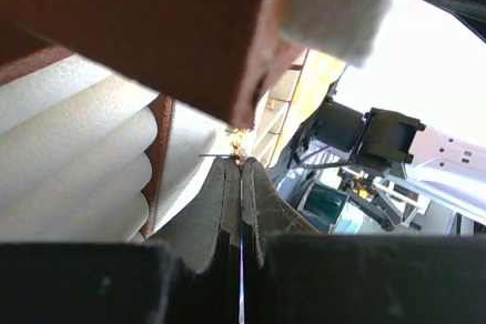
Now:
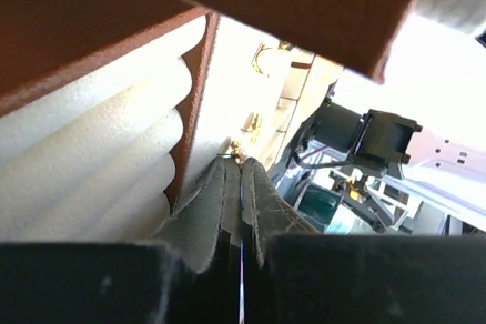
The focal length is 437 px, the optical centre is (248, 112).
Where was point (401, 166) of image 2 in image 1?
[404, 166]
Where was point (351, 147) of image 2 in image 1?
[353, 146]
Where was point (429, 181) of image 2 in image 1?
[436, 180]
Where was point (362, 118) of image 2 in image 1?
[364, 117]
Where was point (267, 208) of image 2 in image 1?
on the gripper
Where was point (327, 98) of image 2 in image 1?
[328, 97]
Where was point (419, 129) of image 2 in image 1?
[423, 128]
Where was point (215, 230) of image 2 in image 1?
on the gripper
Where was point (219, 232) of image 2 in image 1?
on the gripper
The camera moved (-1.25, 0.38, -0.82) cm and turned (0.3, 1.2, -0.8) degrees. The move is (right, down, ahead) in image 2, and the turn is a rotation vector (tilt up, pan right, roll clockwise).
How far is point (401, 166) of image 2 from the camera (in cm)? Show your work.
Match in image 1: (404, 166)
Lens distortion: small
Without the rotation = (404, 166) rotated by (-0.3, -1.2, 0.8) degrees = (393, 170)
Parallax in x = 393 - 401 = -8 px, too small to triangulate
Depth by eye ~ 57.6 cm
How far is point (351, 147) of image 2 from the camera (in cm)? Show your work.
Match in image 1: (353, 146)
Lens distortion: small
Without the rotation = (353, 146) rotated by (-0.3, -1.2, 0.8) degrees = (343, 150)
Parallax in x = 343 - 351 = -8 px, too small to triangulate
Depth by eye ~ 62.5 cm
